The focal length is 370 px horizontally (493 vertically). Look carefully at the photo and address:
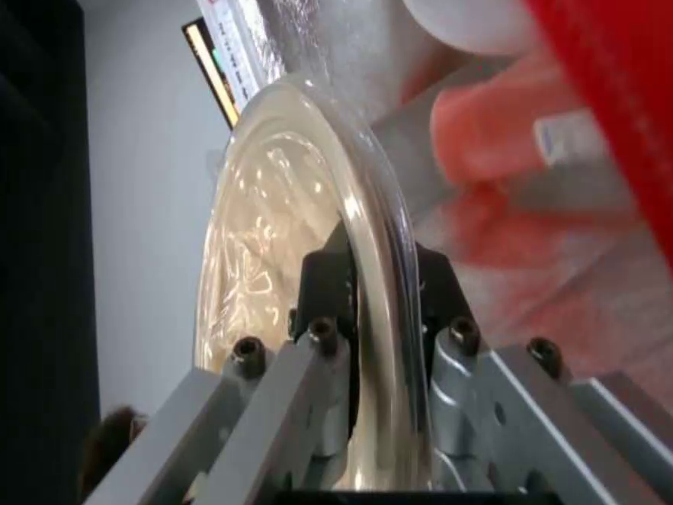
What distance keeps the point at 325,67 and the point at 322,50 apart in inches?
0.42

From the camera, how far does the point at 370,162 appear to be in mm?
121

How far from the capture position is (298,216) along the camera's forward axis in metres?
0.171

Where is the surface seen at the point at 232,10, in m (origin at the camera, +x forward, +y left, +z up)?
(0.307, 0.087, 0.151)

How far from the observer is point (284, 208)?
0.176 metres

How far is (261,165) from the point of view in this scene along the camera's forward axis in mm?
177

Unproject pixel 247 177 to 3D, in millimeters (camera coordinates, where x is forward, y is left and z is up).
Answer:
(184, 44, 28)

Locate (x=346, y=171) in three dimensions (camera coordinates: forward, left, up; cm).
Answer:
(12.0, -0.3, 2.0)

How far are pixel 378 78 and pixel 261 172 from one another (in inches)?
6.94

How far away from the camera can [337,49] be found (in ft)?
1.044

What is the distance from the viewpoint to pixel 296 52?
0.322 meters

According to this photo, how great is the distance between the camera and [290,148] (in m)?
0.160

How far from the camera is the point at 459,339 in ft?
0.312

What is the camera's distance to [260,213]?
185mm
